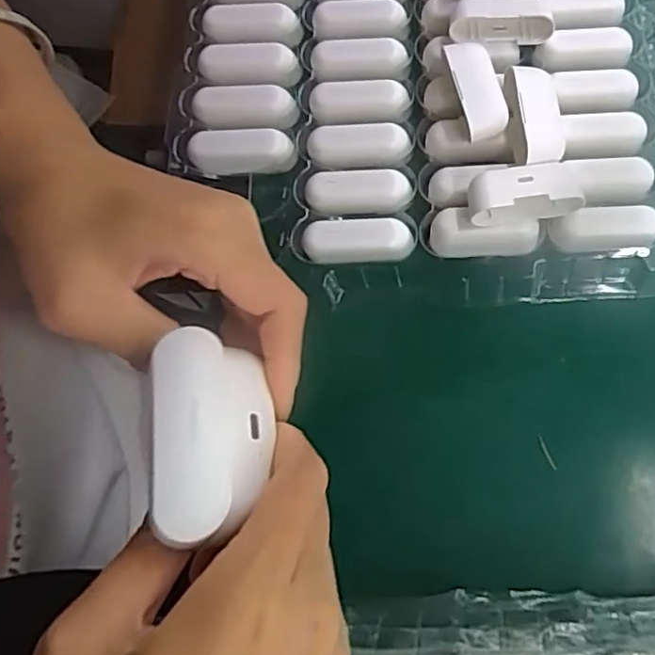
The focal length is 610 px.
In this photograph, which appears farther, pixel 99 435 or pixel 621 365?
pixel 99 435

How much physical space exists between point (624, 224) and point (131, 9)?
0.77 meters

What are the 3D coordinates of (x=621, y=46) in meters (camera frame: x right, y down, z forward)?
(0.187, -0.177, 0.335)

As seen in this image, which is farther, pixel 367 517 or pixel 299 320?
pixel 367 517

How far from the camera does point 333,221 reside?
362mm

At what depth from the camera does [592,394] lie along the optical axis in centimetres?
35.0

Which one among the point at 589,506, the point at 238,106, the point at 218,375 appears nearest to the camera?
the point at 218,375

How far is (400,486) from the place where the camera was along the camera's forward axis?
14.22 inches

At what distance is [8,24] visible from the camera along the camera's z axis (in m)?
0.29

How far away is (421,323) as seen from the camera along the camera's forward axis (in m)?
0.37

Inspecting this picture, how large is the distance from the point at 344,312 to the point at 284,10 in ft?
0.67

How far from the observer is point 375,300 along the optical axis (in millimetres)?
376

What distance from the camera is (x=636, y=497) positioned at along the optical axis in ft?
1.11

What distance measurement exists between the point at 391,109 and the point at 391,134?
0.02 meters

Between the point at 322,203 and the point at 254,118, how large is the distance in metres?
0.07

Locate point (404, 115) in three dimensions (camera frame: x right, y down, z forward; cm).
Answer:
(4.8, -13.5, 36.8)

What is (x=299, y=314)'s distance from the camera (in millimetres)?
245

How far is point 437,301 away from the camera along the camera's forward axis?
0.37 m

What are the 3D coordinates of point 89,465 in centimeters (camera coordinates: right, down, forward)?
(-11.6, 6.3, 37.3)

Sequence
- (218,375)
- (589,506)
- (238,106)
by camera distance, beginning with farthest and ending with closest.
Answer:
1. (238,106)
2. (589,506)
3. (218,375)

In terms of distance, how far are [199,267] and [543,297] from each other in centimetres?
21.1

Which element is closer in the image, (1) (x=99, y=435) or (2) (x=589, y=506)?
(2) (x=589, y=506)

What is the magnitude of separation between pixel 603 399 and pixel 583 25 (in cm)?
23.5
